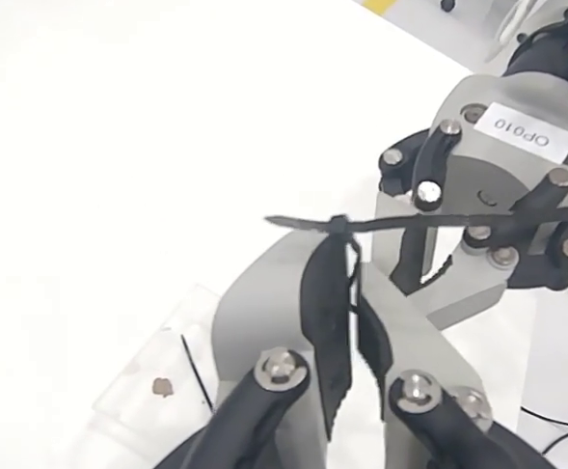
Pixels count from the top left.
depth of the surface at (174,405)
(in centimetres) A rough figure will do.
29
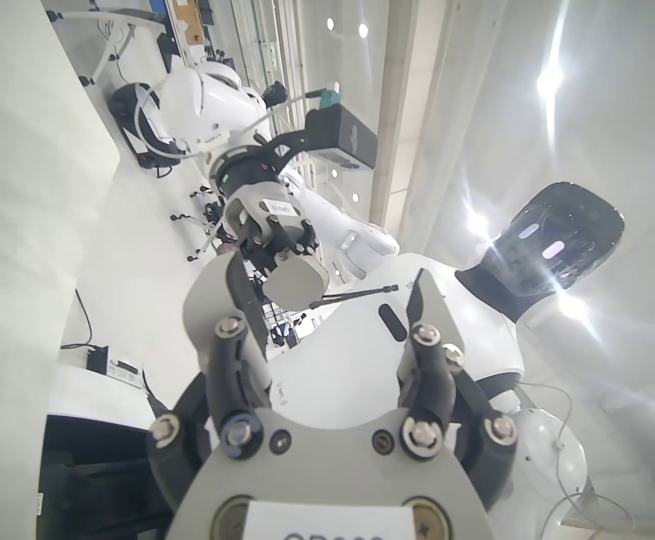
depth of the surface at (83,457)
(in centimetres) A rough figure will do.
52
